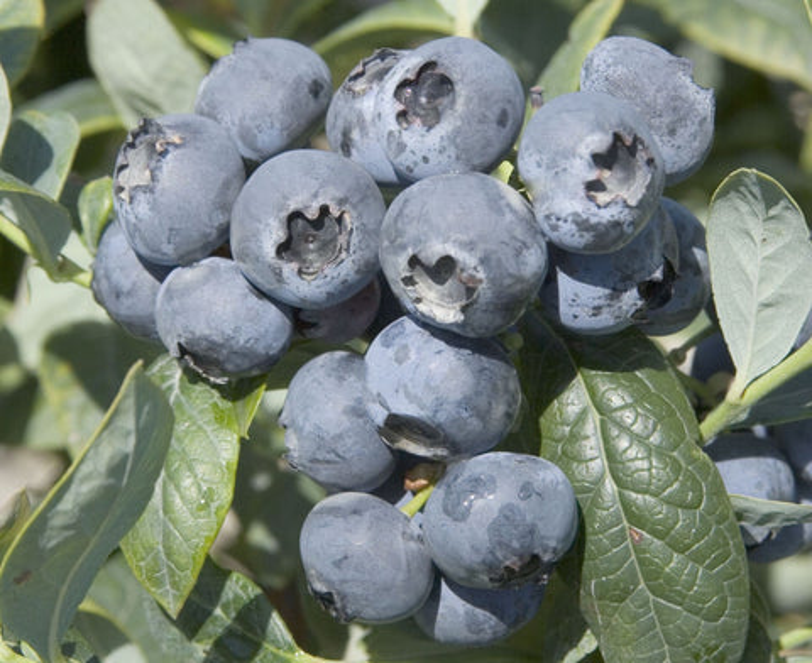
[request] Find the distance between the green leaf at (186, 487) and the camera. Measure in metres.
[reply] 0.189 m
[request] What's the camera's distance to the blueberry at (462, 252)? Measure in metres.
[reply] 0.165 m
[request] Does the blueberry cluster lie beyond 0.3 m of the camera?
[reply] No
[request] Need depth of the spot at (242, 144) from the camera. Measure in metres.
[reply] 0.184 m
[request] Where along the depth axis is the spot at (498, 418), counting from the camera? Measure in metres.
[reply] 0.173 m
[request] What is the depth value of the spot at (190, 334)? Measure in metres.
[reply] 0.179 m
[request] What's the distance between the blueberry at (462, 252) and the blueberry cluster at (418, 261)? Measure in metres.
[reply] 0.004 m
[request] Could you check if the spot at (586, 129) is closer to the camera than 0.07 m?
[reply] No
